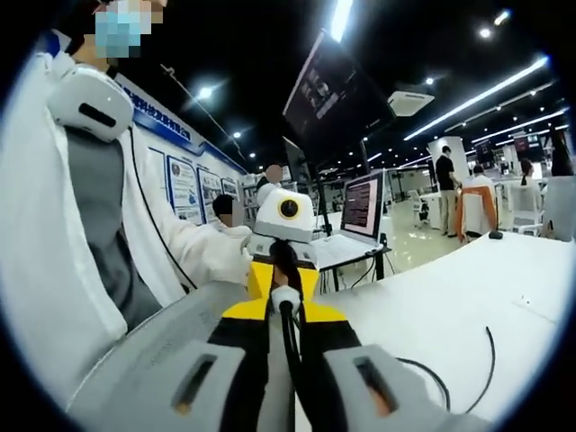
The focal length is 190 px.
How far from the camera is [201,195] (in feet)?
8.168

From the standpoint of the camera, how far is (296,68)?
6.221 feet

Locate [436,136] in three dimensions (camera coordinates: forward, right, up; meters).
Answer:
(4.266, 4.753, 2.571)

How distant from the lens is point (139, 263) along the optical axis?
0.210 meters

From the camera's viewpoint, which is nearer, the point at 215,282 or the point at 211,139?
the point at 215,282

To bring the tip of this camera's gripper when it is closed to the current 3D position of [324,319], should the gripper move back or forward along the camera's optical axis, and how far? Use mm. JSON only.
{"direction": "back", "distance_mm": 40}

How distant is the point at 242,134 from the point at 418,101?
11.312 feet

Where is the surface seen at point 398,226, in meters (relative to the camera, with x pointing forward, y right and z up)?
(4.402, 2.894, -0.256)

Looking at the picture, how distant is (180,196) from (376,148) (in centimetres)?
506.4

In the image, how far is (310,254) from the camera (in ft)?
0.714

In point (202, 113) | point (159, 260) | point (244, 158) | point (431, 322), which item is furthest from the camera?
point (244, 158)

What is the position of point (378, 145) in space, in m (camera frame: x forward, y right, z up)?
(4.727, 2.577, 2.043)

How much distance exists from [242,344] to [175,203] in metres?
2.156

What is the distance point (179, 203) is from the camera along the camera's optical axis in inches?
75.13

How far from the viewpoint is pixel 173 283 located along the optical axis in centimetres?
26.4

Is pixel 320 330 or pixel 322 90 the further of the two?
pixel 322 90

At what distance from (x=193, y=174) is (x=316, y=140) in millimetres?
2104

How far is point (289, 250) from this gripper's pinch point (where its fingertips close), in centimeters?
10.2

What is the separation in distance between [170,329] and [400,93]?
10.765 ft

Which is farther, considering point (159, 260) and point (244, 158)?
point (244, 158)

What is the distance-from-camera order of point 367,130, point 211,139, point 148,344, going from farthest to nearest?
point 211,139 > point 367,130 > point 148,344

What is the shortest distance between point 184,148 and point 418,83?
3.665m

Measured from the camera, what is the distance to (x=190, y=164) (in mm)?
2254

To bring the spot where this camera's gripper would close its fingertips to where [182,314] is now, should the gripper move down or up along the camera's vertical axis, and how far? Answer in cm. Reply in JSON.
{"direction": "down", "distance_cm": 8.0}

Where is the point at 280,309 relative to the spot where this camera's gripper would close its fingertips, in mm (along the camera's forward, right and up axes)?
(-14, -9, 2)

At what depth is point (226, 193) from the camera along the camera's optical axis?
358.3 cm

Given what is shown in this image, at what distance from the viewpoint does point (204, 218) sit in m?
2.516
